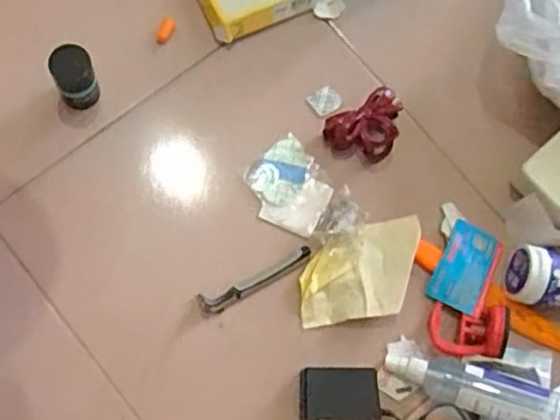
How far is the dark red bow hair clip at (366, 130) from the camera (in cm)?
63.8
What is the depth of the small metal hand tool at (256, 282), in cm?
61.6
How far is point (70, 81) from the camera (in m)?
0.598
